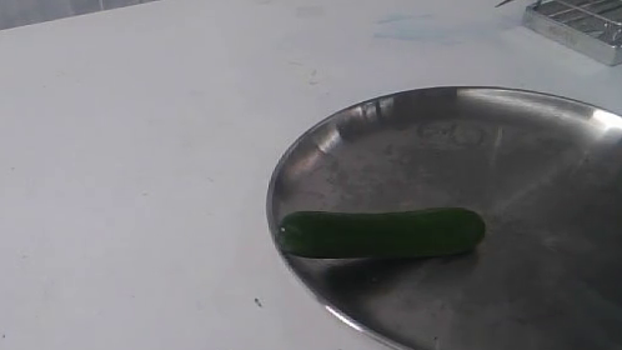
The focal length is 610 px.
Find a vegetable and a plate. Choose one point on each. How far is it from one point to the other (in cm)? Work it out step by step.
Vegetable: pixel (384, 233), depth ≈ 31.7 cm
Plate: pixel (535, 293), depth ≈ 30.2 cm
Offset across the image ≈ 7.5 cm
Depth offset = 31.7 − 30.2 = 1.5 cm
Straight-line distance = √(offset across the image² + depth offset²) = √(7.5² + 1.5²) = 7.6 cm
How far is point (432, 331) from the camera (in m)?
0.289
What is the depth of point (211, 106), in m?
0.485
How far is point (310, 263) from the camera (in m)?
0.327
